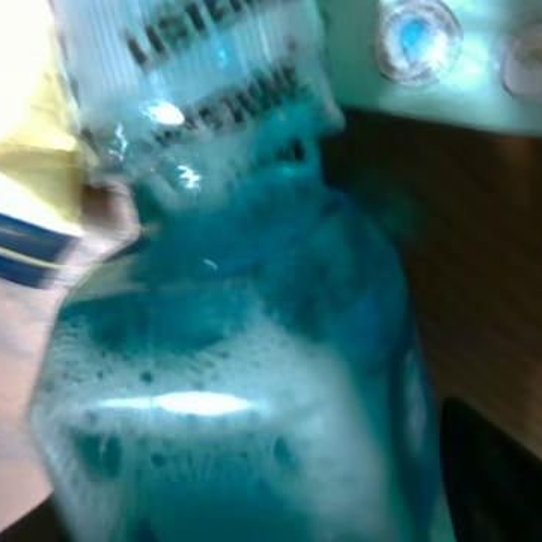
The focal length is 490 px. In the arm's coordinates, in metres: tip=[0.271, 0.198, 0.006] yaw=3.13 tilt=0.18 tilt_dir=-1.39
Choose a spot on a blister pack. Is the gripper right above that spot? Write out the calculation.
Blister pack: at (536, 60)
Spot straight below the gripper: (293, 402)
Error right in the image ≈ 0.034 m
Error up in the image ≈ 0.068 m
Image right, in the arm's axes = (cos(yaw), sin(yaw)) = (cos(3.13), sin(3.13)) = (-1.000, 0.012)
Image up, in the arm's axes = (-sin(yaw), cos(yaw)) = (-0.012, -1.000)
Move = error right · image right + error up · image up = 0.034 · (-1.000, 0.012) + 0.068 · (-0.012, -1.000) = (-0.035, -0.068) m
Goal = tip + move = (0.271, 0.198) + (-0.035, -0.068) = (0.236, 0.130) m
Length of the move = √((-0.035)² + (-0.068)²) = 0.076 m
Lined up (within 0.02 m)? 0.076 ≥ 0.02, so no
